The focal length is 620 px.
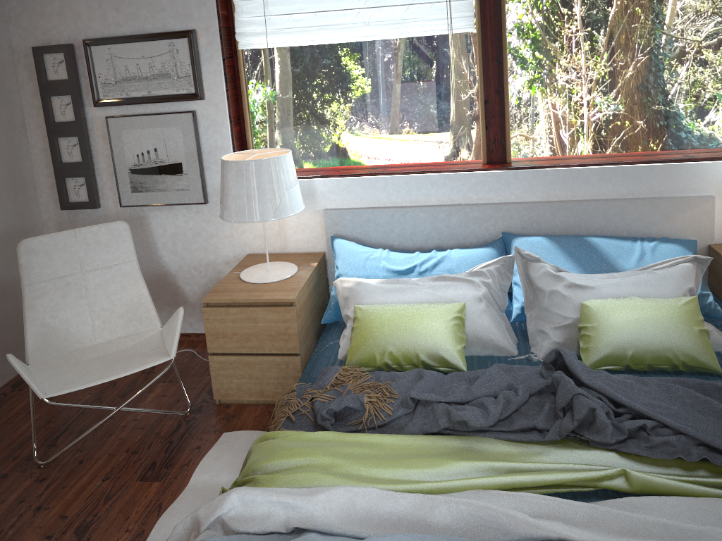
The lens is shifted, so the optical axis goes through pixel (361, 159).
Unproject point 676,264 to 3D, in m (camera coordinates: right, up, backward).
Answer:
(1.33, -0.45, -2.60)

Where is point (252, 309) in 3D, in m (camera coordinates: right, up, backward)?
(-0.47, -0.66, -2.68)

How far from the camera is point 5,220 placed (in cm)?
322

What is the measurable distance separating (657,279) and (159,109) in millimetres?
2507

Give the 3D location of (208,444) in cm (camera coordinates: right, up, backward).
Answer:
(-63, -117, -252)

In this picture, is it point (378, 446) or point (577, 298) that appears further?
point (577, 298)

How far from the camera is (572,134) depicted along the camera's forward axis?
121 inches

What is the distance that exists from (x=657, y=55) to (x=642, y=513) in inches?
82.7

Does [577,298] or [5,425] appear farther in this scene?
[5,425]

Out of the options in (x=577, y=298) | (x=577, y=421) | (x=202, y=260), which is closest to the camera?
(x=577, y=421)

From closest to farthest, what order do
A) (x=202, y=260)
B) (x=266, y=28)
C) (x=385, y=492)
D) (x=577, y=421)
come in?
(x=385, y=492) → (x=577, y=421) → (x=266, y=28) → (x=202, y=260)

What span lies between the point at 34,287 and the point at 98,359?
0.47 m

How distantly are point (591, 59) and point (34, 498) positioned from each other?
3.01 m

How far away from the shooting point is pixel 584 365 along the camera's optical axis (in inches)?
81.2

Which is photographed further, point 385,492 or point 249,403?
point 249,403

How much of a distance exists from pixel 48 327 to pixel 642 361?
99.0 inches

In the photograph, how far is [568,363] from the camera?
1.95 m

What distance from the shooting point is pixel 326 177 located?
320cm

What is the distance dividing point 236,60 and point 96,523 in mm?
2141

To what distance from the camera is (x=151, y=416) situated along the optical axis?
2.76 metres

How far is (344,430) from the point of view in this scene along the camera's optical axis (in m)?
1.99

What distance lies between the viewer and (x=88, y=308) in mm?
2939

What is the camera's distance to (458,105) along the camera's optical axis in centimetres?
315
